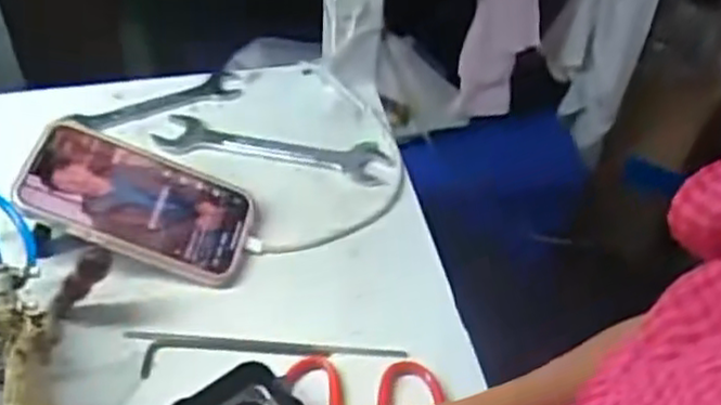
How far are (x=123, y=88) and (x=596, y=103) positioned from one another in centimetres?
70.4

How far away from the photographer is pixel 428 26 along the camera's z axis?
1162 mm

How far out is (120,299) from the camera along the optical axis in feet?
1.667

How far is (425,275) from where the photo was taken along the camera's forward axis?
52.5 centimetres

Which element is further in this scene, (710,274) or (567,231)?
(567,231)

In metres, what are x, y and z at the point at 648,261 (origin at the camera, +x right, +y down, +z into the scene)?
(0.473, 0.097, 1.290)

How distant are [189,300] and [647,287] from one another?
0.987 m

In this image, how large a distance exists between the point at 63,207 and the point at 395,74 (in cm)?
65.1

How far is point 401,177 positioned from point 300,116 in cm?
10.8

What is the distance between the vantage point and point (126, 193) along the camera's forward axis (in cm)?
51.3

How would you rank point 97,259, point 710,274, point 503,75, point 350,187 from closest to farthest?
point 710,274
point 97,259
point 350,187
point 503,75

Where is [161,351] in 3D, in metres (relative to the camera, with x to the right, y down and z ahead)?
(-0.124, 0.093, 0.480)

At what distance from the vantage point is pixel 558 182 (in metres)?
1.174

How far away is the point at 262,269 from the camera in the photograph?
525 mm

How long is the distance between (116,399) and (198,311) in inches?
2.85

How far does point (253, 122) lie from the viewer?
0.613 m

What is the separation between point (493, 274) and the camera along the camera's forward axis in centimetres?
121.1

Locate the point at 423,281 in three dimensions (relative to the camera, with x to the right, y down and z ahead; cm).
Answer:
(4.2, 5.3, 52.2)

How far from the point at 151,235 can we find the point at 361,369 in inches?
6.42

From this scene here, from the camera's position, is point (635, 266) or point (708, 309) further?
point (635, 266)

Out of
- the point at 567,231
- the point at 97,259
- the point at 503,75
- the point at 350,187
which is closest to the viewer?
the point at 97,259

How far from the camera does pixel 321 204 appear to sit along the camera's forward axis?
0.568 metres

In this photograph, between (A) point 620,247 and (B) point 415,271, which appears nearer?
(B) point 415,271
